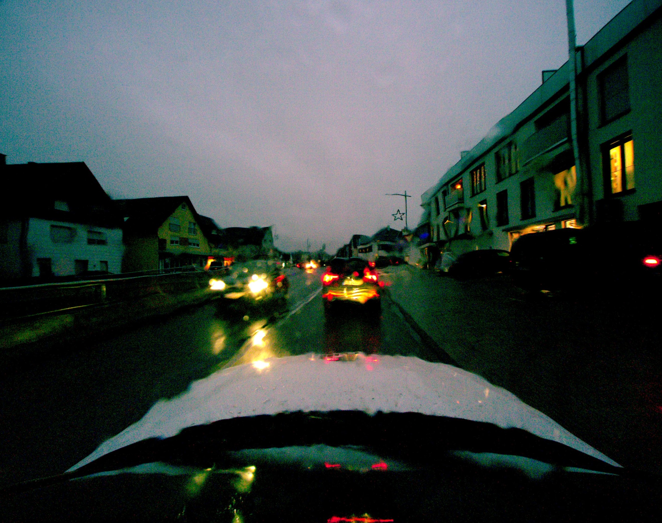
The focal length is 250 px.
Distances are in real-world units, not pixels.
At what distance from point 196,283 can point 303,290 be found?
4.93 m

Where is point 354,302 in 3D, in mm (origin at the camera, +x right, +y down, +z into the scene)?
(546, 1211, 7200)

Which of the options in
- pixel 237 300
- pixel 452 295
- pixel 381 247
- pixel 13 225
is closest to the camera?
pixel 237 300

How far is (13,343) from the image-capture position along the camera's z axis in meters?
4.35

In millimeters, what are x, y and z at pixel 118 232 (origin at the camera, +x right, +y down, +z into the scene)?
(-26117, -3340, 29782)

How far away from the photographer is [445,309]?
7045 mm

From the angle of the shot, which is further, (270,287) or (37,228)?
(37,228)

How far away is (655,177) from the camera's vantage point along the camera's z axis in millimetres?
9068

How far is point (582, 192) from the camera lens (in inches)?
467

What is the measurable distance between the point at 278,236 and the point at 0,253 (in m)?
30.6

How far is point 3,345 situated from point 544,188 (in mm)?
20892

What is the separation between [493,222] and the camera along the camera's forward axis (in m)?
19.1

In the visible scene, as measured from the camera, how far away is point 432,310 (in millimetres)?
7111

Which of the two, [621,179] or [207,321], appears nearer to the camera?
[207,321]

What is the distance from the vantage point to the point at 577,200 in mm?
11485

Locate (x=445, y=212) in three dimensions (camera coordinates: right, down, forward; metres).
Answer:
(12.48, -5.28, 28.06)

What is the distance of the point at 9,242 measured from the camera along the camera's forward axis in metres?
21.4

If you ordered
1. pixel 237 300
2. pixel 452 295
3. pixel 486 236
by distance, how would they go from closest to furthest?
pixel 237 300, pixel 452 295, pixel 486 236

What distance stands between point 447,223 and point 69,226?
39.3 m

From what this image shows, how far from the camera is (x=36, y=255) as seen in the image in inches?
859

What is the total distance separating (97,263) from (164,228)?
9.53m

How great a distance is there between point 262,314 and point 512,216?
17.7 meters

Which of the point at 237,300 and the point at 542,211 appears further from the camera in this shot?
the point at 542,211
